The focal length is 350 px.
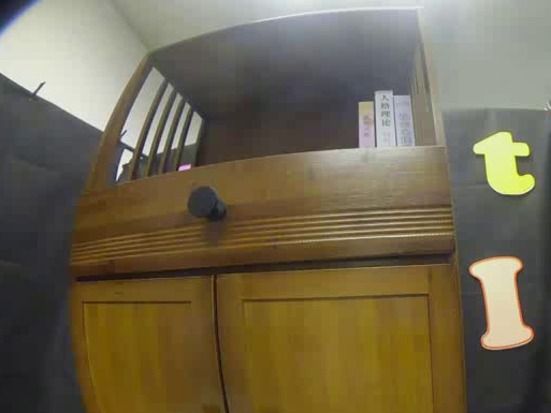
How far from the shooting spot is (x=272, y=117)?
0.94 metres

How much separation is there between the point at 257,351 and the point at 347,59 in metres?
0.69

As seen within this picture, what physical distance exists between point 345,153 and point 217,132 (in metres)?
0.67

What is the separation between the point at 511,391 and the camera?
676 mm

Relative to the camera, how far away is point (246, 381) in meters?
0.34

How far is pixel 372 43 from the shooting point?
0.66 meters

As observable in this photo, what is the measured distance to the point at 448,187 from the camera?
33.0 centimetres

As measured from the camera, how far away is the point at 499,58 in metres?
1.16

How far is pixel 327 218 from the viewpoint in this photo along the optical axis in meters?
0.36

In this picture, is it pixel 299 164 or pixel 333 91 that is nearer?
pixel 299 164

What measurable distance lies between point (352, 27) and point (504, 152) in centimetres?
74.3

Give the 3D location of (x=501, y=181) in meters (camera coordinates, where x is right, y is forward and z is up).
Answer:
(0.714, 0.951, 0.126)

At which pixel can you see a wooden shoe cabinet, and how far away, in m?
(266,318), 0.351 m

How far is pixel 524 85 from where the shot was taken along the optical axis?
1084 mm

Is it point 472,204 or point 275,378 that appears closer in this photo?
point 275,378

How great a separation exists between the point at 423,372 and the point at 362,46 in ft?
2.35

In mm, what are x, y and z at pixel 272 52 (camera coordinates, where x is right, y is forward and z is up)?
(-44, 729, 402)

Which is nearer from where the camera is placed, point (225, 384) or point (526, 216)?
point (225, 384)
